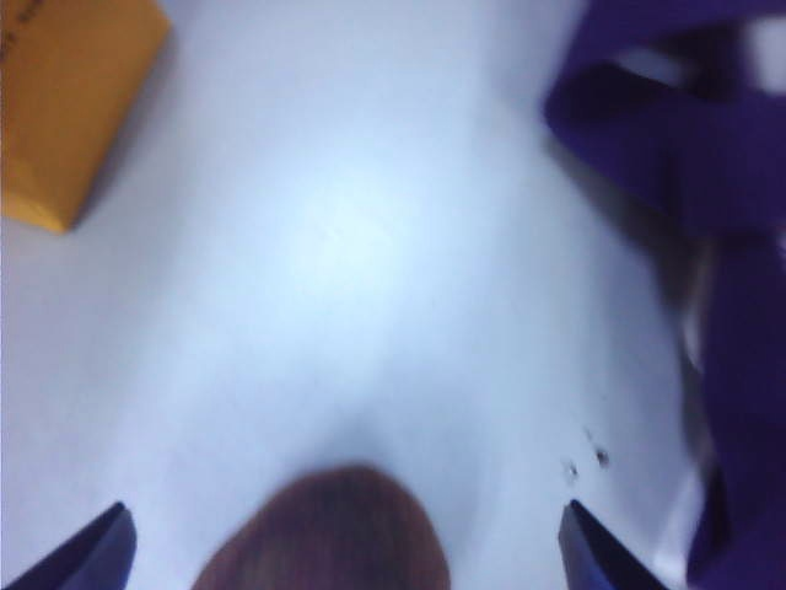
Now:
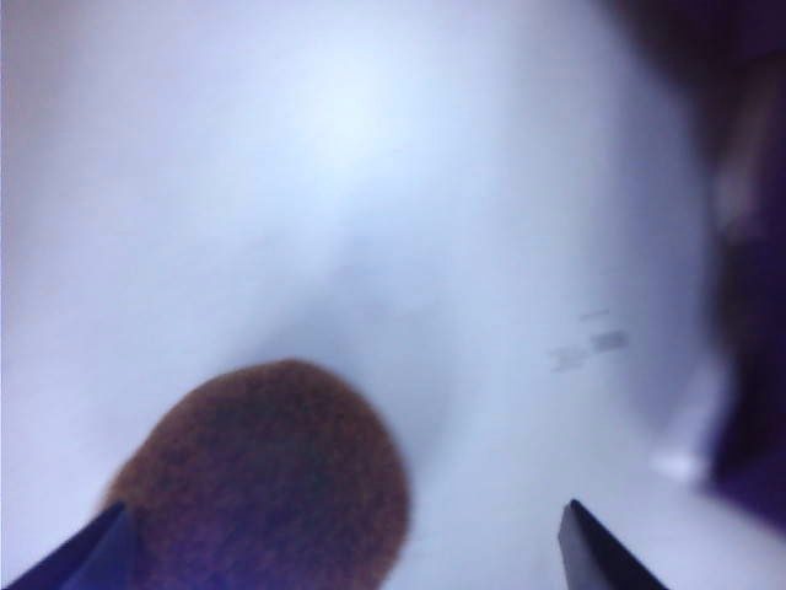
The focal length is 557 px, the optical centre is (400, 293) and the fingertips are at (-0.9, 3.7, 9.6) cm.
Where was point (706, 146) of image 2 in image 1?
[670, 292]
